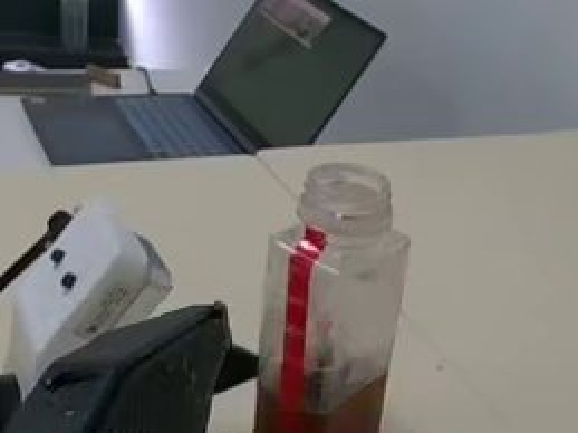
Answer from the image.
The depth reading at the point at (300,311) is 35.9 cm.
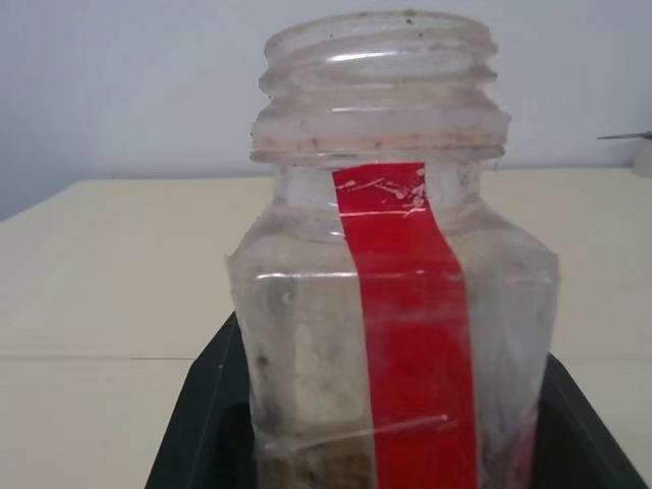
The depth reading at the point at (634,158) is 53.4 cm.
